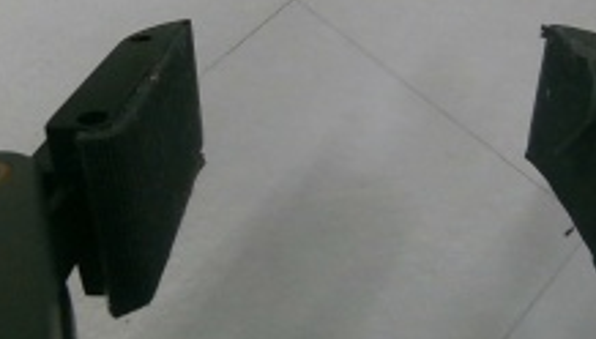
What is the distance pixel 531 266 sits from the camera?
0.409 feet

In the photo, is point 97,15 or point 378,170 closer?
point 378,170

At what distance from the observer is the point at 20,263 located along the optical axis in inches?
2.58

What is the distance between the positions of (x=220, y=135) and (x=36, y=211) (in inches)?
2.88

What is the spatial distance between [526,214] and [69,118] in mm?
95

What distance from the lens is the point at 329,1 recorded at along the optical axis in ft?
0.512

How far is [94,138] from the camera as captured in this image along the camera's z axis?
0.077 meters

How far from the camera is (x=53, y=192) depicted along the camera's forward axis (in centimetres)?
8.2

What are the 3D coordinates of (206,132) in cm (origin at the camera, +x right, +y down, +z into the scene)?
(-2.2, -0.9, 14.4)

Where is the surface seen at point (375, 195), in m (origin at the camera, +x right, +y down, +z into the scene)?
(0.018, 0.006, 0.134)

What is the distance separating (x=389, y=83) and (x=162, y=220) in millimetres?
71

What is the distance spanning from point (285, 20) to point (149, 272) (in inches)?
3.36

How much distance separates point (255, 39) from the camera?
0.154 meters

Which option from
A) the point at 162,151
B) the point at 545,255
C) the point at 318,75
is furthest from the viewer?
the point at 318,75

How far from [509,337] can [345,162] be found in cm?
5.1

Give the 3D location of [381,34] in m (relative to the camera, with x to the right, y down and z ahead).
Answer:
(0.022, -0.035, 0.150)

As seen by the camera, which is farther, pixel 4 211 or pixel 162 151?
pixel 162 151

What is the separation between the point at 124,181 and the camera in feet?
0.268

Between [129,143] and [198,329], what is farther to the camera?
[198,329]

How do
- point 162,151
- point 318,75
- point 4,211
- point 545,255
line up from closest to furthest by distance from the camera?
point 4,211, point 162,151, point 545,255, point 318,75

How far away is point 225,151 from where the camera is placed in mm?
142

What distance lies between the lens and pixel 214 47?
0.154 meters

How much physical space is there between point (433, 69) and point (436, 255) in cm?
4.7
